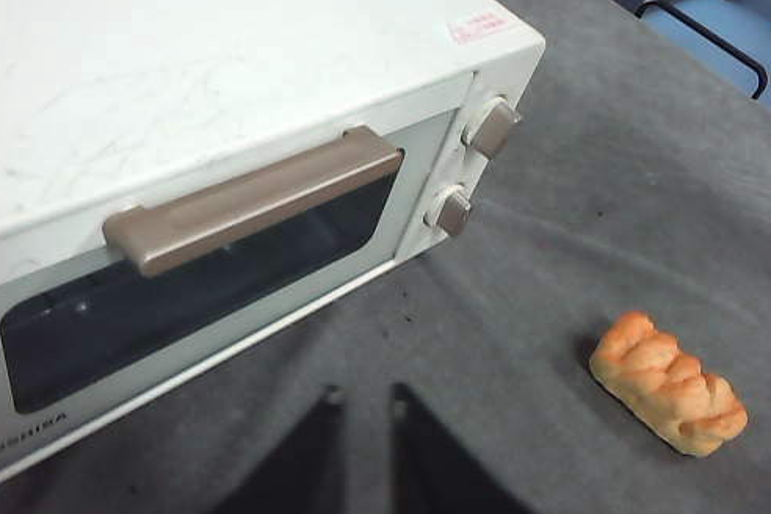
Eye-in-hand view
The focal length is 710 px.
**Question:** teleop here, will the bread seen at 669,381 fit between the pads at 10 cm open? Yes or no?
**Answer:** yes

